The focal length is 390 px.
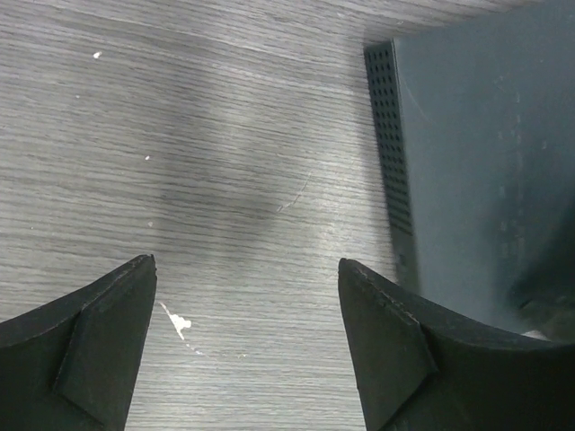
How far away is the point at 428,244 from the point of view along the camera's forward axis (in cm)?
18.5

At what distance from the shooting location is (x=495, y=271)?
0.198m

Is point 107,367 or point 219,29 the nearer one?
point 107,367

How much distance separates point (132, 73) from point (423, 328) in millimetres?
143

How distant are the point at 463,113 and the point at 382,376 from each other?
4.89 inches

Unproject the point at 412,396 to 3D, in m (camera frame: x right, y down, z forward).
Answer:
(0.027, 0.039, 0.085)

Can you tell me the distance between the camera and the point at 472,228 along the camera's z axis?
0.620 feet

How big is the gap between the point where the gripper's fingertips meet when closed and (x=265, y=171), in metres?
0.051

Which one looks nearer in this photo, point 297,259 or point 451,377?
point 451,377

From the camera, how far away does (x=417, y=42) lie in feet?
0.539

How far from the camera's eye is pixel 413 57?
0.164 metres

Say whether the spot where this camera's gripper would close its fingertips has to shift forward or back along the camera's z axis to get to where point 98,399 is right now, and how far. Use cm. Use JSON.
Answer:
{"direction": "back", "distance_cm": 5.7}

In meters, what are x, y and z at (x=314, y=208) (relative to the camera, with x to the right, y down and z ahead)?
(0.013, -0.003, 0.192)

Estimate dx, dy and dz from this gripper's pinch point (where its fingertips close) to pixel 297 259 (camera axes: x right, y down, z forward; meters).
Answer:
(0.021, 0.003, 0.048)

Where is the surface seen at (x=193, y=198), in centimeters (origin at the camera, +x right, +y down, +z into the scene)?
(-4.3, -0.8, 17.5)

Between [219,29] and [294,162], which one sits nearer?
[219,29]

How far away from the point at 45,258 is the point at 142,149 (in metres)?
0.066

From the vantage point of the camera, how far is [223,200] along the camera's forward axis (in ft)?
0.587

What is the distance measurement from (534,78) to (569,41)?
2.7cm

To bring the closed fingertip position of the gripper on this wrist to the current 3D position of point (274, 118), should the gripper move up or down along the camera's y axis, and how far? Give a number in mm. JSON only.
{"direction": "up", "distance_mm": 62}

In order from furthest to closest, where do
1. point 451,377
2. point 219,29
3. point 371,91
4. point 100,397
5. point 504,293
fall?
point 504,293 > point 371,91 > point 219,29 > point 100,397 > point 451,377

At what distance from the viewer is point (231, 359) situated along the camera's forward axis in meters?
0.202

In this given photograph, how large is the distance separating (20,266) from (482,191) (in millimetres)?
213

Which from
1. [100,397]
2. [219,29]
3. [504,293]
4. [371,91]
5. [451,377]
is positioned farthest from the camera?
[504,293]

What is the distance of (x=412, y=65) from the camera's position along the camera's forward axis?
0.541 feet

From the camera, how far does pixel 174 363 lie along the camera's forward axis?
0.637ft

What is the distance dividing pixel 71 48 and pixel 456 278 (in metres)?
0.199
